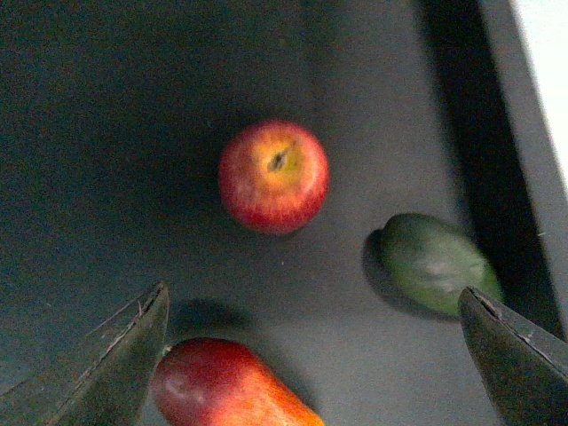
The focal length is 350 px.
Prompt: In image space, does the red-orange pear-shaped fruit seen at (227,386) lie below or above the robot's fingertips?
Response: below

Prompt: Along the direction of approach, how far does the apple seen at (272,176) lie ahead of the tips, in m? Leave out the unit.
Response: 0.125

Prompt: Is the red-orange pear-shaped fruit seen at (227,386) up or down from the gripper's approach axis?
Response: down

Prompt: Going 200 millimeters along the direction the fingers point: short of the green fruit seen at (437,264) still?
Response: no

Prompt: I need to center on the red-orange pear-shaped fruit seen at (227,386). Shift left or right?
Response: left

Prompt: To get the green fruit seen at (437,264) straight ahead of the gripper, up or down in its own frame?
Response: down

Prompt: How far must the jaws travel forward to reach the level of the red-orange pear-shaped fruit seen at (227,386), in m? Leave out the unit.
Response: 0.052

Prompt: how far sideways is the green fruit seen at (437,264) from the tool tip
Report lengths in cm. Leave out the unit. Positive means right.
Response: 9.2

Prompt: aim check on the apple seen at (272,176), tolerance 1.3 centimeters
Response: no

